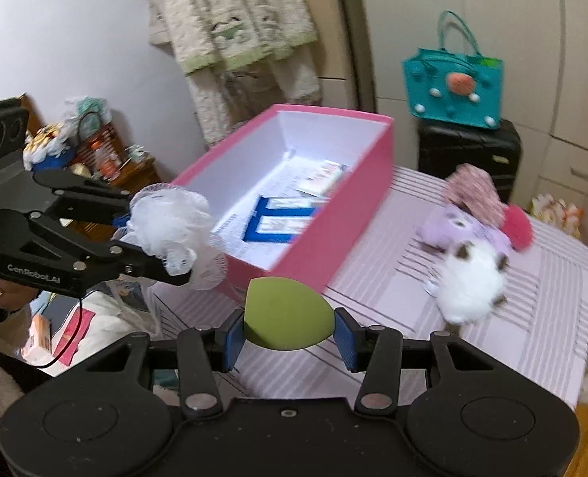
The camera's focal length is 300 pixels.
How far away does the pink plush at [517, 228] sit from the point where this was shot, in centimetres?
roughly 28.6 centimetres
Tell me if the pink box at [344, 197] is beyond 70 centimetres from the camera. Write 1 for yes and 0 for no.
0
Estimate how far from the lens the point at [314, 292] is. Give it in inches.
roughly 5.9 inches
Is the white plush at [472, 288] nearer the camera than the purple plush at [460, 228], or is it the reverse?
the white plush
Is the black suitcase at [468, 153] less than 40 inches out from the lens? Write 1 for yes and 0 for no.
1
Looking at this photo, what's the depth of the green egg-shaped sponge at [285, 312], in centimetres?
roughly 14.5 centimetres
